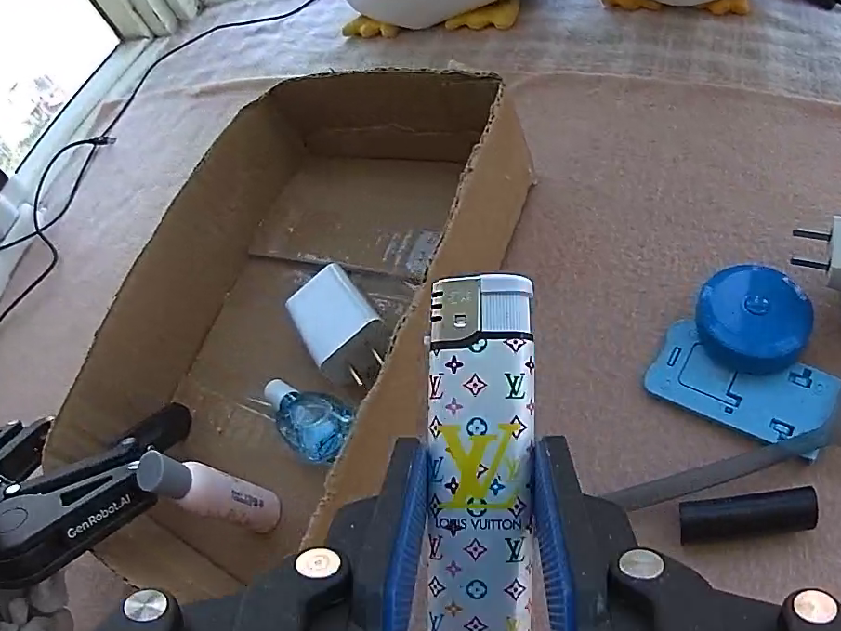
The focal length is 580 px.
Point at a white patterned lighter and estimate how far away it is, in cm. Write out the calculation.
Pixel: (478, 547)
Opposite edges: (427, 457), (532, 457)
Apparent size = 532 - 427 = 105 px
True size ~ 2.1 cm
Distance from the camera = focal length * true size / apparent size = 580 * 2.1 / 105 = 11.6 cm
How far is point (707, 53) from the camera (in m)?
0.316
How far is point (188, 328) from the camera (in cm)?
29.5
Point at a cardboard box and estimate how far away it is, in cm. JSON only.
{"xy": [400, 178], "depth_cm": 31.7}
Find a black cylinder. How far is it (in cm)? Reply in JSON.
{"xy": [788, 510], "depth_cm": 17.1}
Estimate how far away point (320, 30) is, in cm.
46.5
